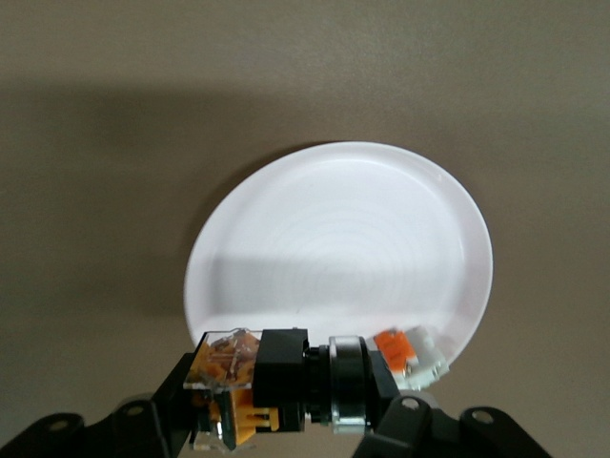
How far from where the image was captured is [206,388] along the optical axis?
0.397ft

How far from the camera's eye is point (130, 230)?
208mm

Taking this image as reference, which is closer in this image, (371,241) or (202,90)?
(202,90)

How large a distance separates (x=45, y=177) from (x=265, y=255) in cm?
12.4

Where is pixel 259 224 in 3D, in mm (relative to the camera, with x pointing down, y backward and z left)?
(-3, -212, 27)

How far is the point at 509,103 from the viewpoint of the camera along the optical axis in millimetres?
208

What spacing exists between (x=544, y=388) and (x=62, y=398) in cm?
35.7

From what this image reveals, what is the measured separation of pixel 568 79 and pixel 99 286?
11.70 inches

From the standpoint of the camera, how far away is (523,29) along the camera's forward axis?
0.639 feet

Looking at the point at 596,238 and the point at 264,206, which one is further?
the point at 596,238

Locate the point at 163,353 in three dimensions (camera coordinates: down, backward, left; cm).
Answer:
(8.0, -23.9, 9.3)

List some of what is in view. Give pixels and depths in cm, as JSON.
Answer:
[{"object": "switch", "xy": [276, 378], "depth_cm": 12.3}]

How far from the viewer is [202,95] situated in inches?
7.40

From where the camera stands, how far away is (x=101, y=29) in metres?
0.172

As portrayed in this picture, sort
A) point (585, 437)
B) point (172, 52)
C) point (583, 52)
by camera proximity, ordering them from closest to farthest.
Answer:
point (172, 52)
point (583, 52)
point (585, 437)

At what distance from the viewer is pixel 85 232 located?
20.5cm

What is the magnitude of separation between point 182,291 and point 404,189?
0.480 ft

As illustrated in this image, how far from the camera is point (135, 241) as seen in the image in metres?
0.211
